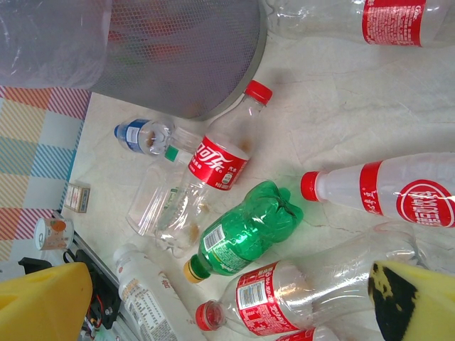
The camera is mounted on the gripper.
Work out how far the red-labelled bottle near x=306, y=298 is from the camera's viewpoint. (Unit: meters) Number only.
0.239
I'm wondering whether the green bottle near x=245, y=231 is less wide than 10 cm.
yes
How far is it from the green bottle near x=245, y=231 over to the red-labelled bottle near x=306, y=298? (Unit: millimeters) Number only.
81
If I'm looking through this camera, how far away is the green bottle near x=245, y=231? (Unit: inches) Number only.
11.0
